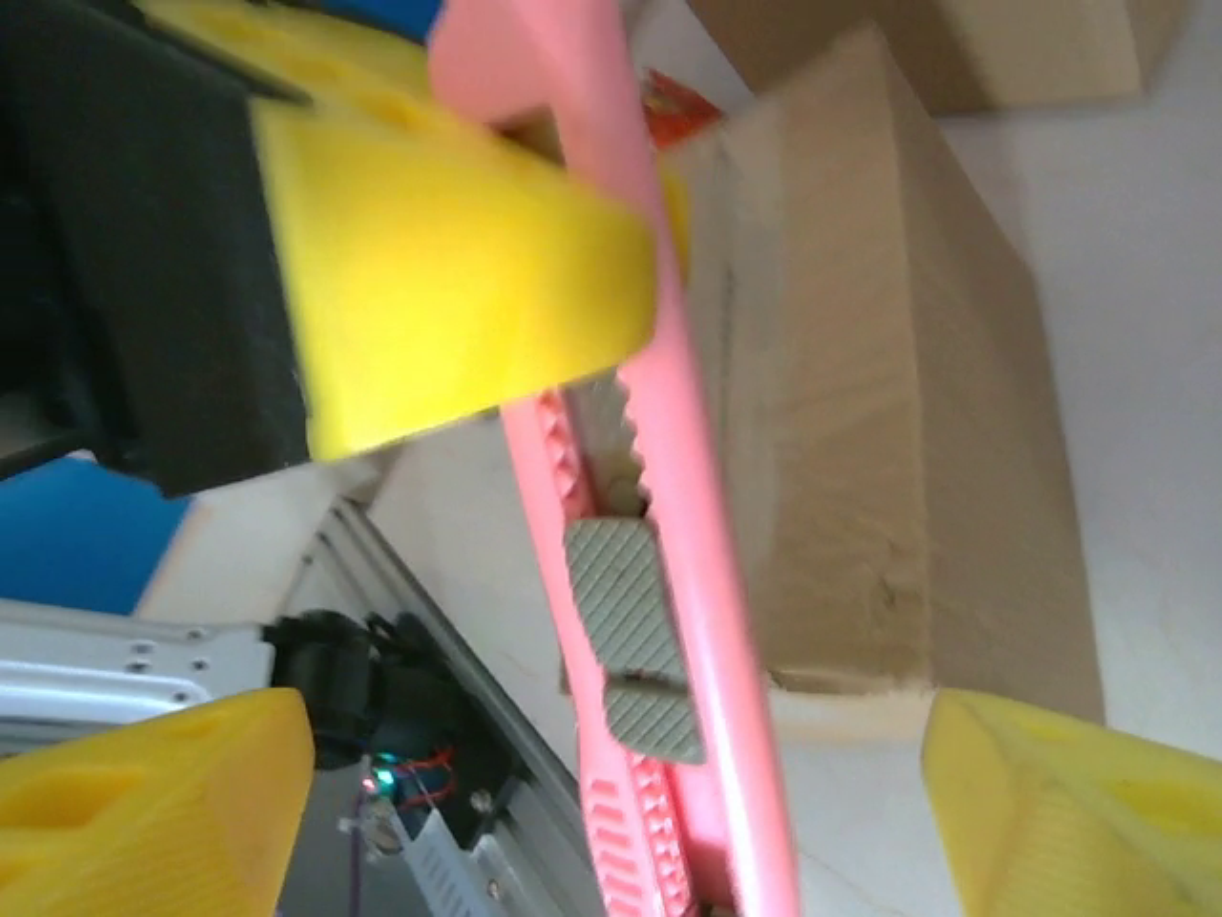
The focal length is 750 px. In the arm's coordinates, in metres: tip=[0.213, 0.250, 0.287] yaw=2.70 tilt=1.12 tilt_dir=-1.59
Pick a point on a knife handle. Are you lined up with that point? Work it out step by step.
Knife handle: at (640, 631)
Where the gripper would land, going straight down: (660, 735)
Error right in the picture ≈ 0.004 m
Error up in the picture ≈ 0.012 m
Picture right, in the arm's axes = (cos(yaw), sin(yaw)) = (cos(2.70), sin(2.70)) = (-0.904, 0.427)
Picture up, in the arm's axes = (-sin(yaw), cos(yaw)) = (-0.427, -0.904)
Move = error right * picture right + error up * picture up = 0.004 * (-0.904, 0.427) + 0.012 * (-0.427, -0.904) = (-0.009, -0.009) m
New position = tip + move = (0.213, 0.250) + (-0.009, -0.009) = (0.204, 0.241) m
Distance to move = sqrt((-0.009)^2 + (-0.009)^2) = 0.013 m
Lined up (within 0.02 m)? 0.013 < 0.02, so yes
